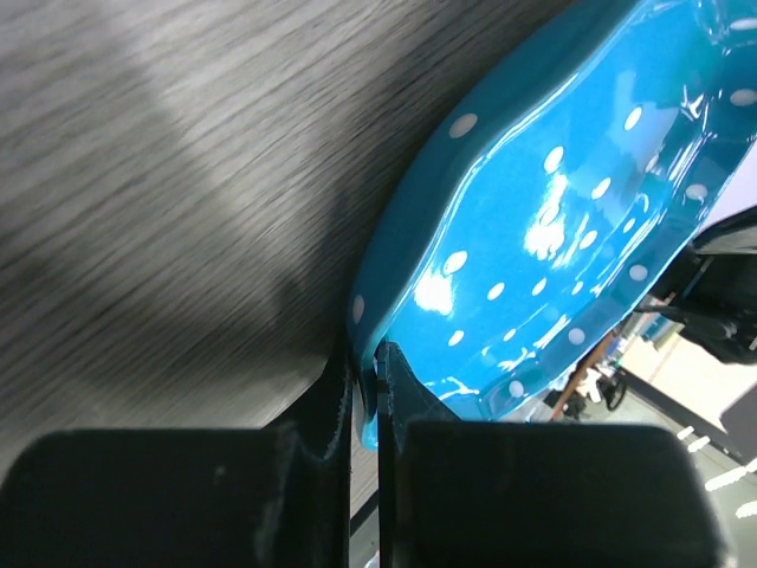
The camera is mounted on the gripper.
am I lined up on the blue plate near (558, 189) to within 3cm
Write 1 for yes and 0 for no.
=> 0
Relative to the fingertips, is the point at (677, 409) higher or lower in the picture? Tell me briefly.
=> In the picture, the point at (677, 409) appears lower than the fingertips.
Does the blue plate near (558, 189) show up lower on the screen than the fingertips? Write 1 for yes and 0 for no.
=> 0.
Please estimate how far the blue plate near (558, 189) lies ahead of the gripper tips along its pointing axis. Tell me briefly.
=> 6cm along the approach axis.
